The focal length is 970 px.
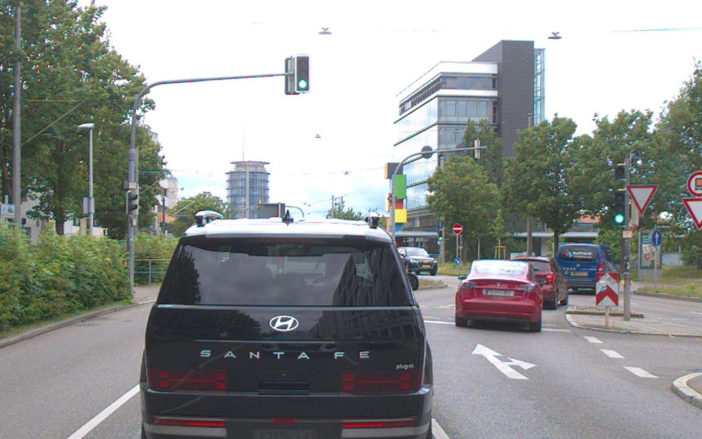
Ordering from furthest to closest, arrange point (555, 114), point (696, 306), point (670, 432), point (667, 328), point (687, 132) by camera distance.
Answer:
point (555, 114), point (687, 132), point (696, 306), point (667, 328), point (670, 432)

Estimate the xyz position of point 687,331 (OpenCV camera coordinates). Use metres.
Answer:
(7.74, 2.45, 22.67)

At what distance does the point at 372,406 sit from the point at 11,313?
41.8 ft

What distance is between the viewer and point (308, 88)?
2636 cm

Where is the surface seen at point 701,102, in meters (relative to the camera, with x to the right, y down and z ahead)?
(21.93, -6.99, 62.05)

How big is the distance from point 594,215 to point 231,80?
46.6 m

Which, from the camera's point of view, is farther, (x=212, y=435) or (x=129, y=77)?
(x=129, y=77)

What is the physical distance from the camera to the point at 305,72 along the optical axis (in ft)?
86.3

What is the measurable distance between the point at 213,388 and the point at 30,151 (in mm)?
39863

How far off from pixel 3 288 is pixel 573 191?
48555mm

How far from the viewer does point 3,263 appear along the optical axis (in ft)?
52.7

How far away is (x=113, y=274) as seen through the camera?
23543 millimetres

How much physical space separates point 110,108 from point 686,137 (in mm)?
38685

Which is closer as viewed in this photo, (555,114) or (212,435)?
(212,435)

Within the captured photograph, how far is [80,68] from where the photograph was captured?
46.8m

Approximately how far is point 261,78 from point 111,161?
3230 centimetres

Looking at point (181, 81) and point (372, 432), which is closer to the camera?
point (372, 432)

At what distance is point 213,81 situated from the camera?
2696cm

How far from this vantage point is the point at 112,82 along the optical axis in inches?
1879

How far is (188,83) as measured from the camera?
27013mm

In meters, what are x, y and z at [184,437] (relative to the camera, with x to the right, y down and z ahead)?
(-0.92, 1.15, 5.34)

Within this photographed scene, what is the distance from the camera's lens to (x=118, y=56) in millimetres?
57491

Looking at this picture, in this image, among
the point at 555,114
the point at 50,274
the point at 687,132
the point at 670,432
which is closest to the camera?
the point at 670,432
